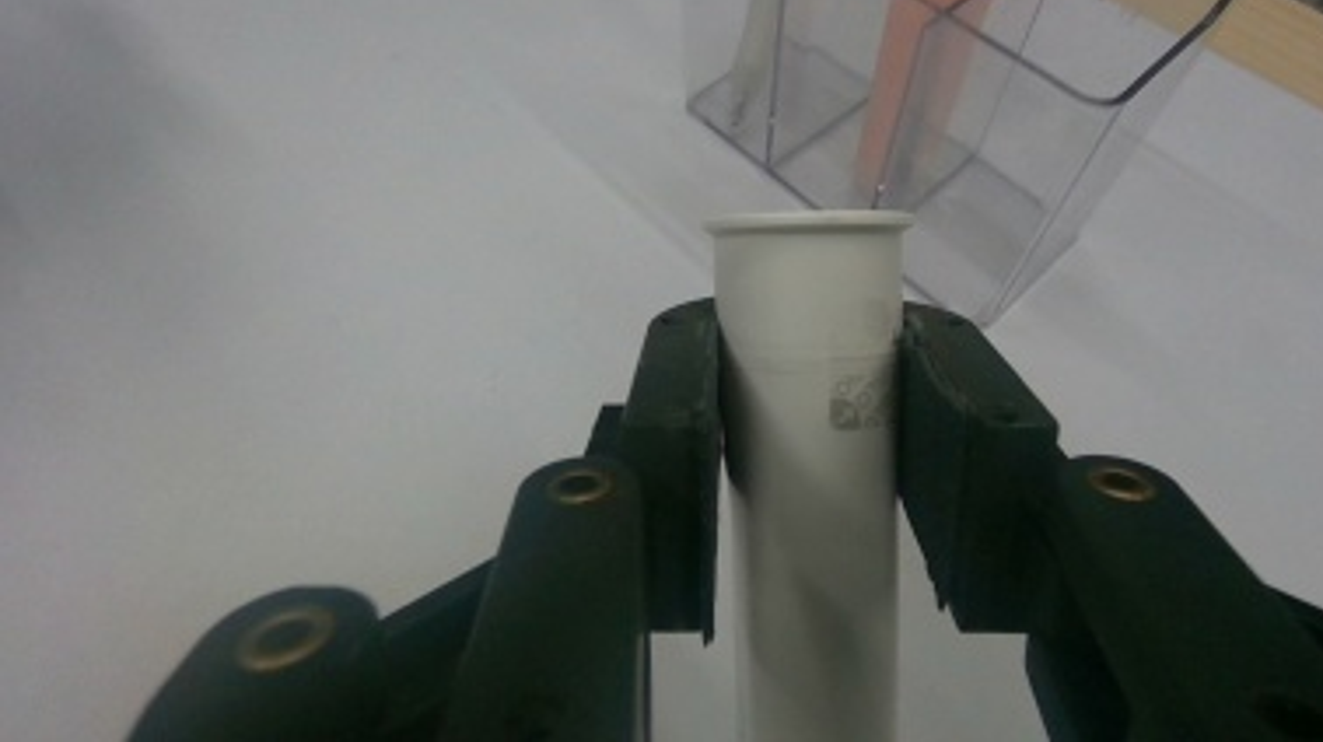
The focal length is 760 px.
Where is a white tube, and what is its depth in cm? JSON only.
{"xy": [806, 260], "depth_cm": 8.5}
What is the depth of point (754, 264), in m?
0.087
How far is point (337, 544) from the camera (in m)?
0.178
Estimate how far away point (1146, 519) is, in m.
0.063
